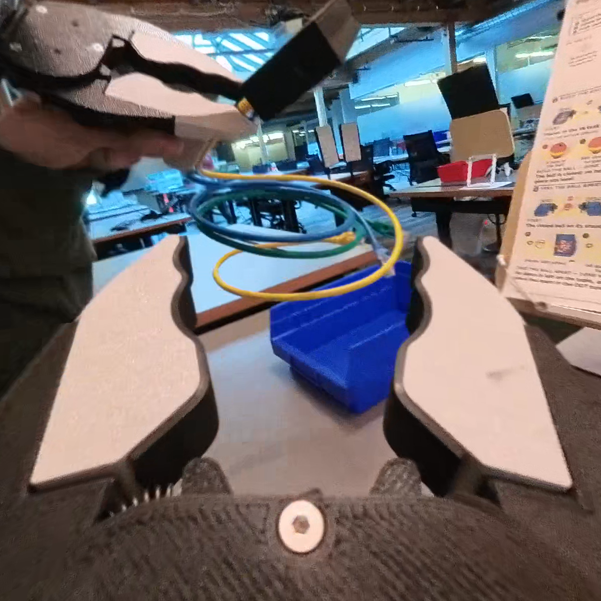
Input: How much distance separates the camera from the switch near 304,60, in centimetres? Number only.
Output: 18.8
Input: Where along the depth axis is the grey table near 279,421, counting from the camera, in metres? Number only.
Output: 0.536
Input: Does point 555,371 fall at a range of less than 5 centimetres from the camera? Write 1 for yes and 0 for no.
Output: 0
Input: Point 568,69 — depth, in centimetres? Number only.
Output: 47.7
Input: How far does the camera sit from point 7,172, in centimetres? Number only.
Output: 24.5
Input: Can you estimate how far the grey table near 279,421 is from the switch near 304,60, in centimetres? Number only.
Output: 44.8
